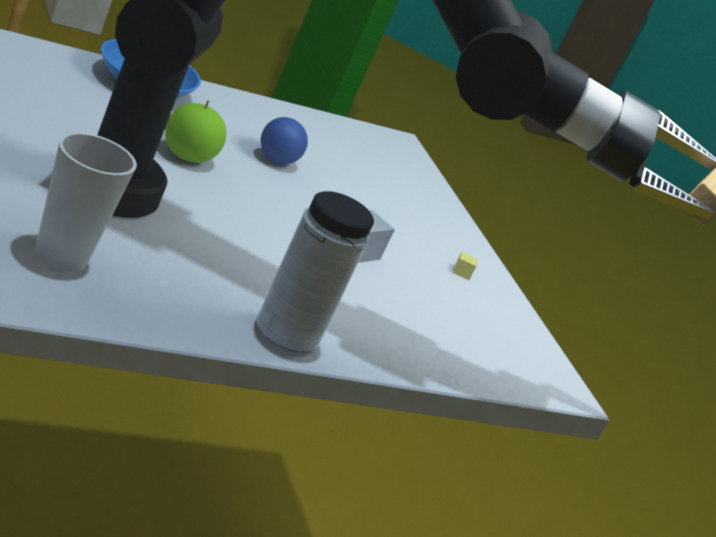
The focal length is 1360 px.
So how far is the point at x=107, y=259 from the cup located at x=81, y=199? A rough figure will do.
0.1 meters
Which one is less deep in the scene, the point at x=42, y=433 or the cup located at x=81, y=199?
Options: the cup located at x=81, y=199 | the point at x=42, y=433
the cup located at x=81, y=199
what is distance of the block located at x=465, y=266 to the camera
Options: 1.6 meters | 0.7 meters
1.6 meters
